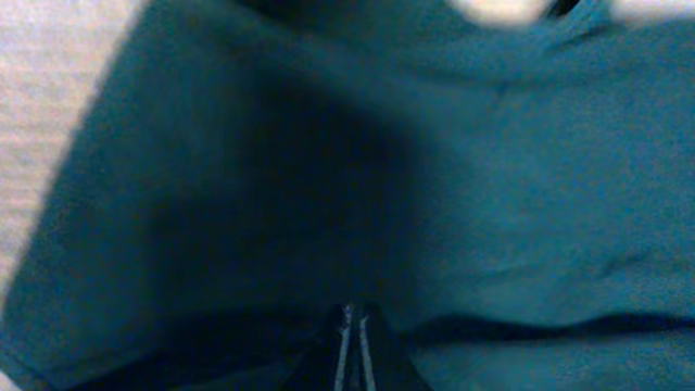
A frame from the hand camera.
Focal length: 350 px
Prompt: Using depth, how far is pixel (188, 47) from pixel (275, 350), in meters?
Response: Approximately 0.102 m.

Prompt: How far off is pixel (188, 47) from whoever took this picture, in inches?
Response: The depth is 4.5 in.

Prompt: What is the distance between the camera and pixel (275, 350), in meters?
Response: It's roughly 0.111 m from the lens.

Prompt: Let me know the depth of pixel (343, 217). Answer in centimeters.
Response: 12.2 cm from the camera.

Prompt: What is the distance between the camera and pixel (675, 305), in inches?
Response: I'd say 5.6 in.

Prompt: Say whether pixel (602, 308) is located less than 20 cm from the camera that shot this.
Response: yes

